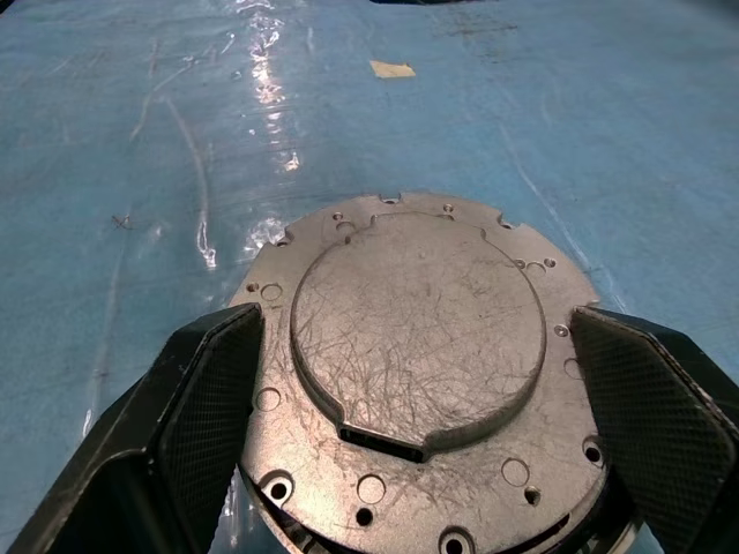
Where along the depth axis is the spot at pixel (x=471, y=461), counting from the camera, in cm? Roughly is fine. 8 cm.
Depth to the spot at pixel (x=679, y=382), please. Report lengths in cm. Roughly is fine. 7 cm.
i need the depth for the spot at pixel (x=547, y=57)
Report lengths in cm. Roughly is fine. 31 cm.
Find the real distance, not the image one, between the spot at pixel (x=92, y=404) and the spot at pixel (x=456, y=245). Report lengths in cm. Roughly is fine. 11 cm.
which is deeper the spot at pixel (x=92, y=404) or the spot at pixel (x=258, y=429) The spot at pixel (x=92, y=404).
